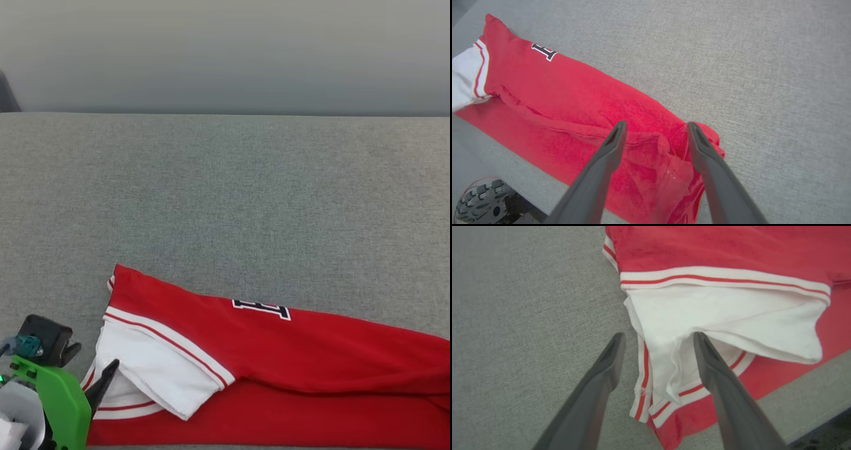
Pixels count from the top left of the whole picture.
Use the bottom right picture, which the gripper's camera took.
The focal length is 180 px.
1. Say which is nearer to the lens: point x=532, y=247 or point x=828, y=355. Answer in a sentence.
That's point x=828, y=355.
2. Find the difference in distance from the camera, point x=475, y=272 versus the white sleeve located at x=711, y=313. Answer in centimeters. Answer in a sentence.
Point x=475, y=272 is farther by 4.2 cm.
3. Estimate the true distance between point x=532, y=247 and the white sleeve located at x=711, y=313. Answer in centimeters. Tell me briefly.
Estimated: 19.7 cm.
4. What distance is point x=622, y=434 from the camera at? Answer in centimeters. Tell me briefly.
Looks like 15.0 cm.
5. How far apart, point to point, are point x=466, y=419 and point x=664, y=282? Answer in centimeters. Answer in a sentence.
My estimate is 21.1 cm.
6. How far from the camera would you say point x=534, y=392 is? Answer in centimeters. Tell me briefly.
Roughly 15.2 cm.
